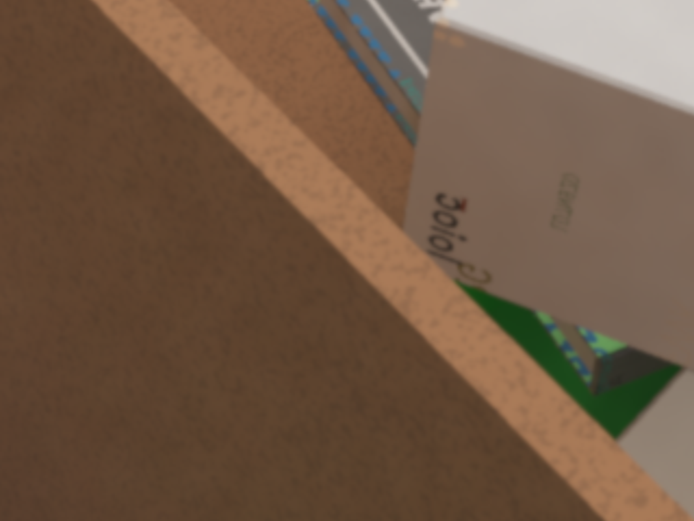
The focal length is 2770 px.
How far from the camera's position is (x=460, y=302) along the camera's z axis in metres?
0.364

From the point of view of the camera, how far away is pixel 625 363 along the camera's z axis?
55.8cm

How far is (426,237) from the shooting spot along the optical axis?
49.2 centimetres

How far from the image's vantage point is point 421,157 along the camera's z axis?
1.550 feet

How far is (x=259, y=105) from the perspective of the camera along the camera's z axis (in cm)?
38.6
